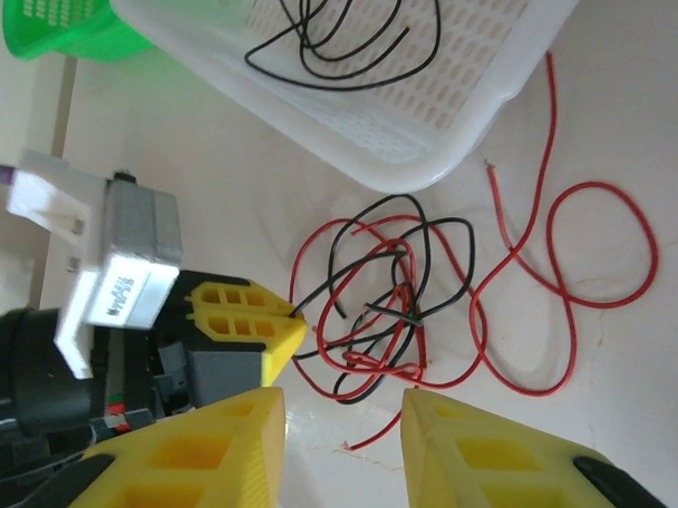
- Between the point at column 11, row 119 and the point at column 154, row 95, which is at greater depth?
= point at column 11, row 119
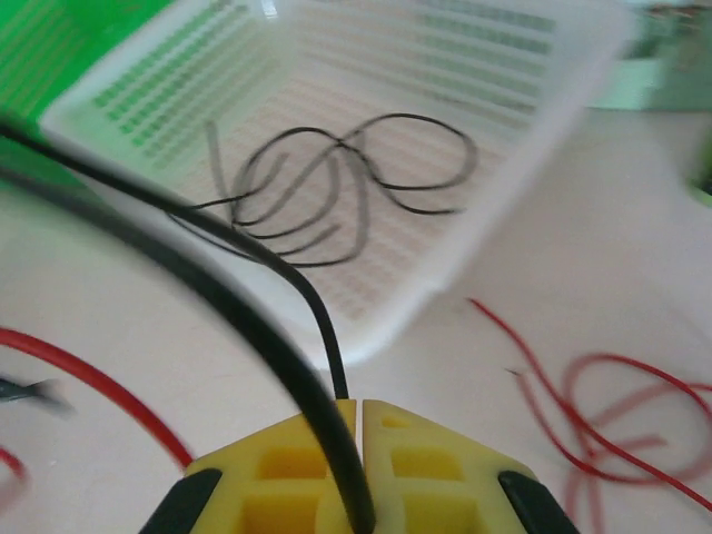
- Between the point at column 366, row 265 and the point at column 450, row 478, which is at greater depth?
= point at column 366, row 265
